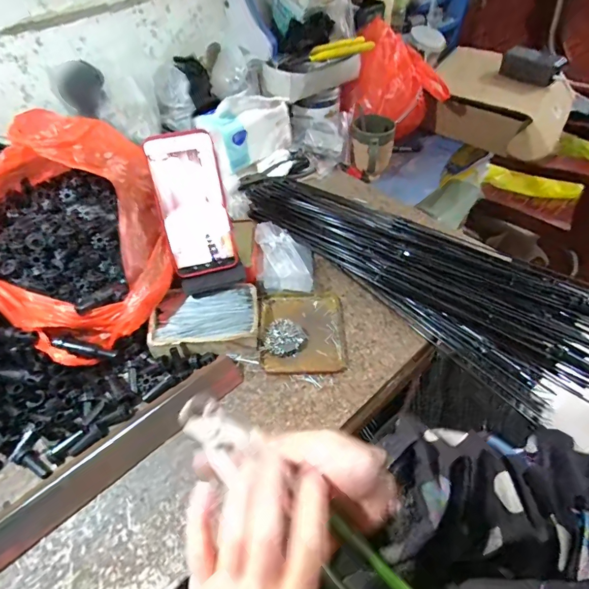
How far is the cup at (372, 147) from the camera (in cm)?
79.8
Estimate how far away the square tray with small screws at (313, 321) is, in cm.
51.3
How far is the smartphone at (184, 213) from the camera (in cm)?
48.3
